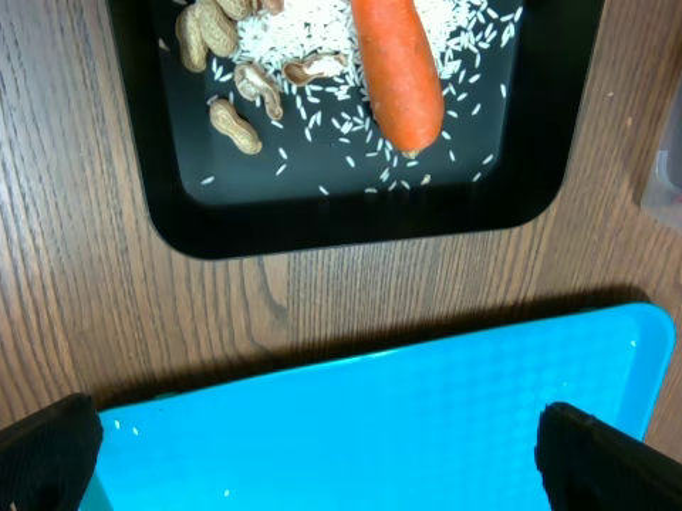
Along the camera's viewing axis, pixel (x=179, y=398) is 26 cm out.
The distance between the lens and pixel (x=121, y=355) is 25 cm.
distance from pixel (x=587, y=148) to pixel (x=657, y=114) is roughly 4 cm
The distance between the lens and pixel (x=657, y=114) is 26 cm.
